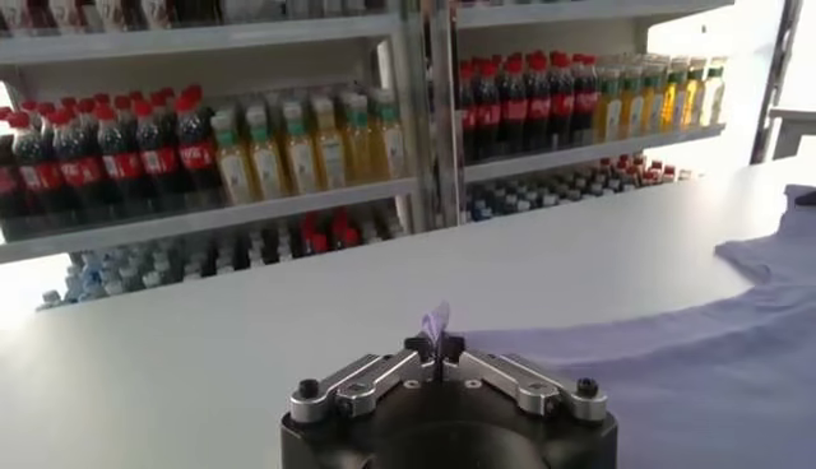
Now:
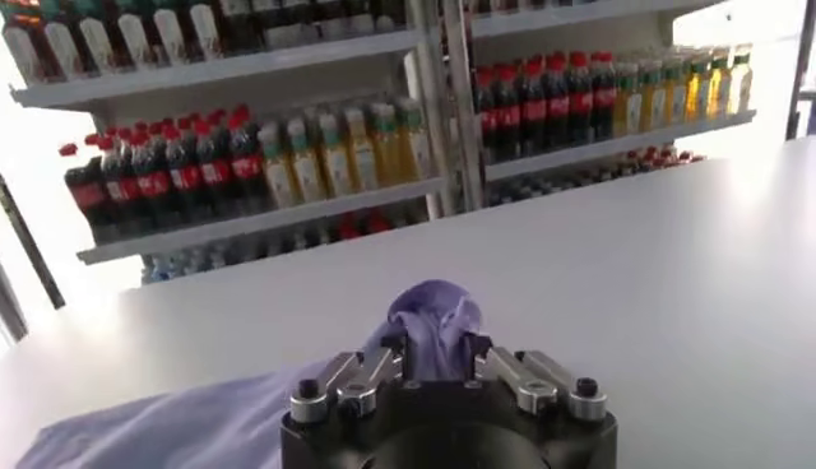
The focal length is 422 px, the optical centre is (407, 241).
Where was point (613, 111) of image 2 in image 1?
[593, 116]
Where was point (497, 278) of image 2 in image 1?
[509, 317]
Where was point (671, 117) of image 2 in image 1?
[647, 126]
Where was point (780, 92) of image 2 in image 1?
[750, 108]
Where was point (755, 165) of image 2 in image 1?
[760, 184]
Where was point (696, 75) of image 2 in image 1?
[674, 85]
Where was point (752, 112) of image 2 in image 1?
[722, 126]
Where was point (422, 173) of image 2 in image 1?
[394, 172]
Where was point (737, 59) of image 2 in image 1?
[711, 71]
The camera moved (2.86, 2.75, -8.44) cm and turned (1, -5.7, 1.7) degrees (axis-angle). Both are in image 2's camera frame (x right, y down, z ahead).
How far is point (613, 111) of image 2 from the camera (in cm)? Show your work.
In image 1: (593, 116)
Lens distortion: small
With the camera's turn undone = (593, 116) rotated by (-1, 5.7, -1.7) degrees = (640, 112)
Disparity in x = 640 - 613 = 27 px
Pixels from centre = 640 - 407 = 233 px
Depth = (focal length × move right - pixels from centre × move ahead) / disparity = (422 × 2.86 - 233 × (-8.44)) / 27 = (1206.92 - (-1966.52)) / 27 = 3173.44 / 27 = 117.5 cm
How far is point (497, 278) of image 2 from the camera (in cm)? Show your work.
In image 1: (509, 317)
Lens distortion: small
With the camera's turn undone = (509, 317) rotated by (-1, 5.7, -1.7) degrees = (558, 323)
Disparity in x = 558 - 497 = 61 px
Pixels from centre = 558 - 407 = 151 px
Depth = (focal length × move right - pixels from centre × move ahead) / disparity = (422 × 2.86 - 151 × (-8.44)) / 61 = (1206.92 - (-1274.44)) / 61 = 2481.36 / 61 = 40.7 cm
